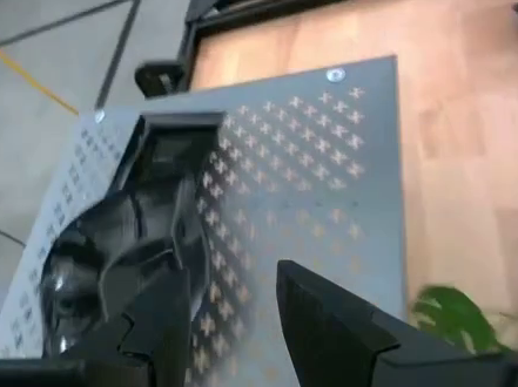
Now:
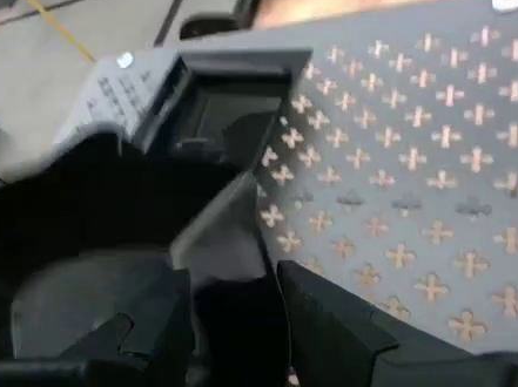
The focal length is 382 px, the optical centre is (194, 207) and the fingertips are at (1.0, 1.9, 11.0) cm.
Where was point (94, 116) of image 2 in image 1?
[82, 161]
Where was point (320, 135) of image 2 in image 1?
[237, 164]
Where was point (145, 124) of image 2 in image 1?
[122, 166]
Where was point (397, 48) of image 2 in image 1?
[279, 105]
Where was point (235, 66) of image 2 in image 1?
[180, 120]
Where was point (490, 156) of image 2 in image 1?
[328, 171]
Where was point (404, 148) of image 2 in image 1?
[284, 169]
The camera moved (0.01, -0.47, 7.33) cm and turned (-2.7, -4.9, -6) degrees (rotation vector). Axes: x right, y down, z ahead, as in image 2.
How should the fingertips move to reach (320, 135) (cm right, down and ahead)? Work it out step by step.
In image 1: (237, 164)
Lens distortion: small
Without the rotation = (237, 164) rotated by (2.7, 4.9, 6) degrees = (276, 152)
Parallax in x = 276 - 320 = -44 px
Pixels from centre = 276 - 194 = 82 px
Depth = (focal length * move right - pixels from centre * move ahead) / parallax = (382 * 0.01 - 82 * 7.33) / (-44) = (3.82 - 601.06) / (-44) = -597.24 / (-44) = 13.6 cm
Right of the camera = (x - centre x) * depth / focal length = (320 - 194) * 13.6 / 382 = 4.5 cm
Down from the camera = (y - centre y) * depth / focal length = (135 - 207) * 13.6 / 382 = -2.6 cm
Offset = (right, down, depth) - fingertips = (4.5, -2.6, 13.6) - (1.0, 1.9, 11.0) = (3.5, -4.5, 2.6) cm
Between the fingers? no
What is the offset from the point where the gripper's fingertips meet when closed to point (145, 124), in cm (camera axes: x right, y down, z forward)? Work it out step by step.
In image 1: (122, 166)
Lens distortion: small, but the parallax is too slight for a reliable depth
Depth: about 16.7 cm
Right of the camera = (x - centre x) * depth / focal length = (145 - 194) * 16.7 / 382 = -2.1 cm
Down from the camera = (y - centre y) * depth / focal length = (124 - 207) * 16.7 / 382 = -3.6 cm
Offset = (right, down, depth) - fingertips = (-2.1, -3.6, 16.7) - (1.0, 1.9, 11.0) = (-3.1, -5.5, 5.7) cm
Between the fingers? no
